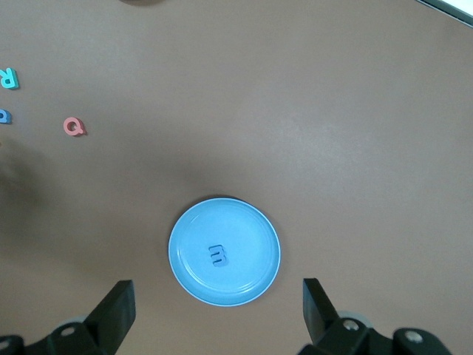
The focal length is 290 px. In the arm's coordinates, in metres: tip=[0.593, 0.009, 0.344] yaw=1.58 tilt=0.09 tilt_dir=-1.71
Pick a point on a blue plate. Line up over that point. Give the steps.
Blue plate: at (192, 244)
Where the gripper would land: (248, 192)
Offset right in the picture ≈ -0.101 m
Offset up in the picture ≈ -0.094 m
Picture right, in the arm's axes = (cos(yaw), sin(yaw)) = (cos(1.58), sin(1.58)) = (-0.009, 1.000)
Picture up, in the arm's axes = (-sin(yaw), cos(yaw)) = (-1.000, -0.009)
Move = offset right · picture right + offset up · picture up = -0.101 · (-0.009, 1.000) + (-0.094) · (-1.000, -0.009) = (0.095, -0.100) m
New position = tip + move = (0.593, 0.009) + (0.095, -0.100) = (0.688, -0.091) m
Distance to move = √(0.095² + (-0.100)²) = 0.138 m
Lined up before the move (within 0.02 m)? 0.138 ≥ 0.02, so no
